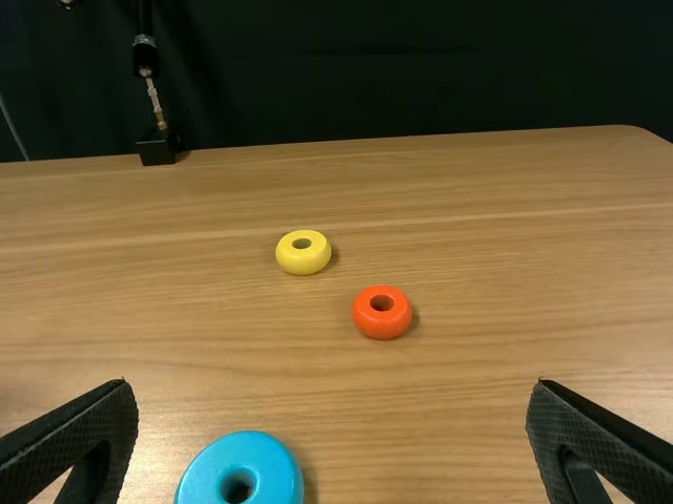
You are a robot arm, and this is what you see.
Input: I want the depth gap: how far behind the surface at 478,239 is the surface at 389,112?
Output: 30.3 centimetres
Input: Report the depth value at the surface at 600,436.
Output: 6.9 centimetres
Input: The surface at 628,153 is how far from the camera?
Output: 51.9 centimetres
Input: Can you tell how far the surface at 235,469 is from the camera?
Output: 20.5 centimetres
